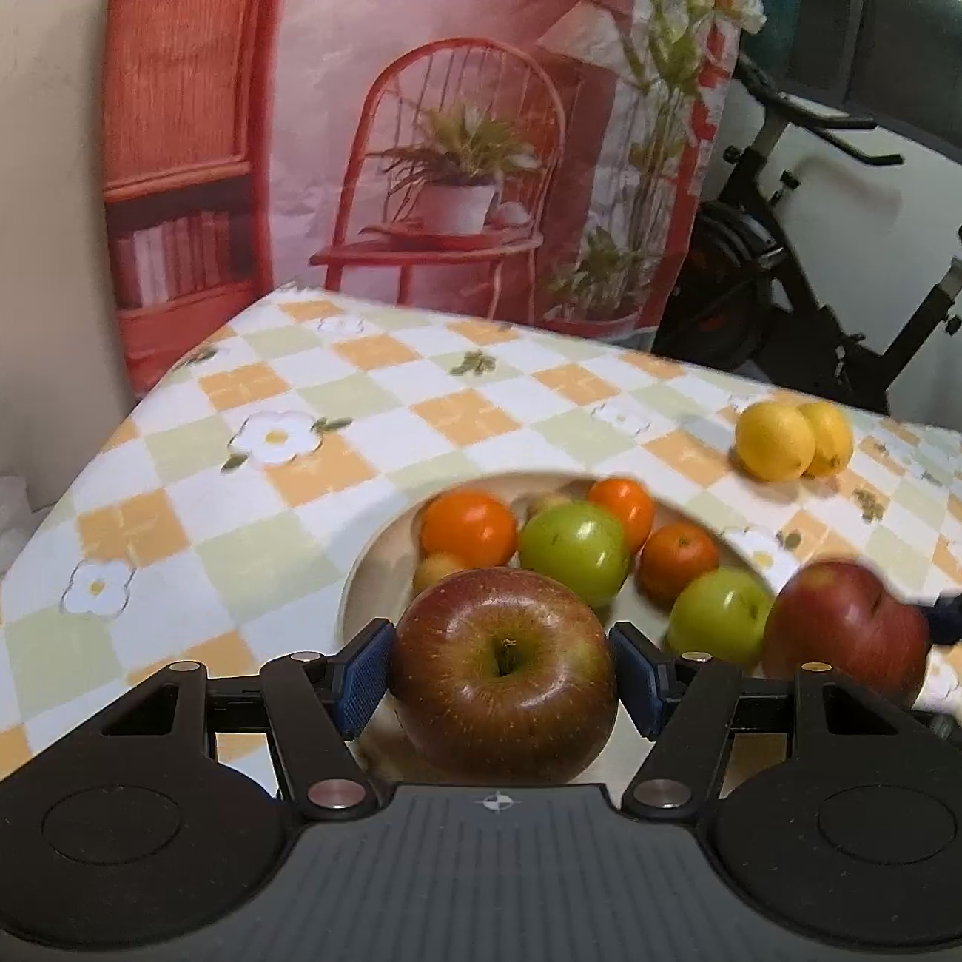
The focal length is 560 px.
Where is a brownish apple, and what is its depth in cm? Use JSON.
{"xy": [503, 686], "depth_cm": 12.0}
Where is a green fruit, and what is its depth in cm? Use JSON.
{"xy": [573, 542], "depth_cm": 22.1}
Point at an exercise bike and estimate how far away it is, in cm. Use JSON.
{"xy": [721, 319], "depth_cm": 134.9}
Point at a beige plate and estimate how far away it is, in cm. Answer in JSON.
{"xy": [380, 579], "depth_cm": 22.4}
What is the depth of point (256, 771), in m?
0.168
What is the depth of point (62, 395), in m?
0.757
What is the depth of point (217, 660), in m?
0.199
